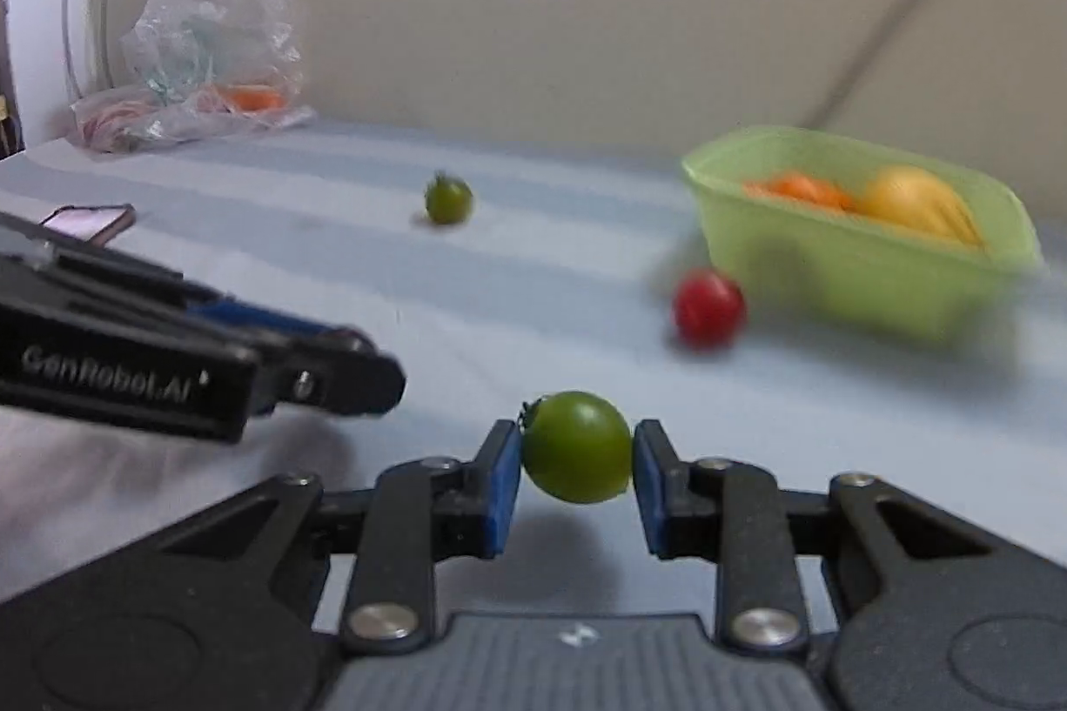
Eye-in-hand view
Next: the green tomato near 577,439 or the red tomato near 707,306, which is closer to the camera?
It's the green tomato.
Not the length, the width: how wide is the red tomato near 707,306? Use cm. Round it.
It measures about 3 centimetres.
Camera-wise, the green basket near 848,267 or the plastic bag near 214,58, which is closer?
The closer one is the green basket.
